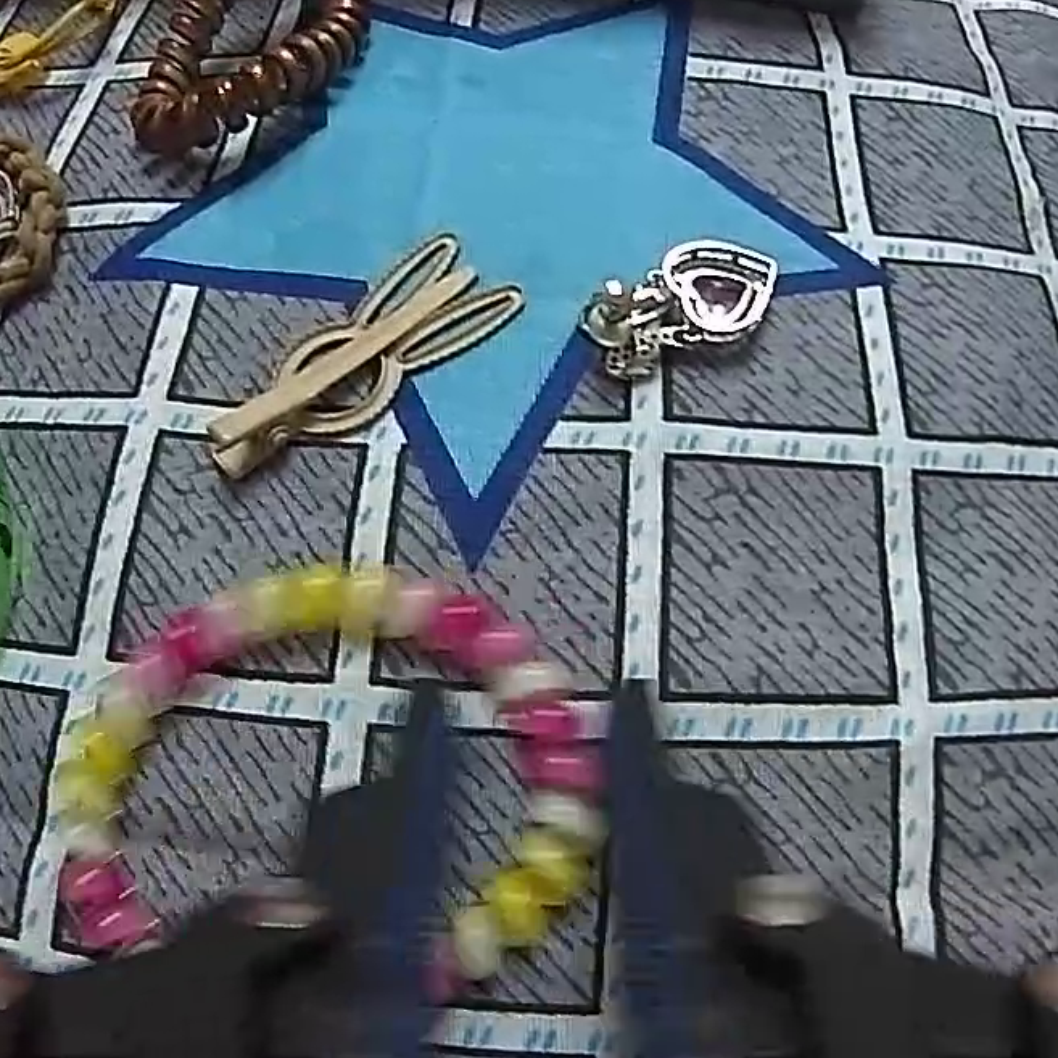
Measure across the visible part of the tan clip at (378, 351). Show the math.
Actual size ≈ 5.2 cm
Edges: (224, 474), (475, 274)
Size in pixels = √((475 - 224)² + (474 - 274)²) = 321 px
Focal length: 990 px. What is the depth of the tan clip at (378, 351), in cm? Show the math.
Distance = focal length · actual size / size in pixels = 990 · 5.2 / 321 = 16.0 cm
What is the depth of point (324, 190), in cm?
17.5
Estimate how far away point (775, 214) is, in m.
0.173
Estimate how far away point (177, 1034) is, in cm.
6.2
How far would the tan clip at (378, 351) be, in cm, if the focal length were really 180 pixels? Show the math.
Distance = focal length · actual size / size in pixels = 180 · 5.2 / 321 = 2.9 cm
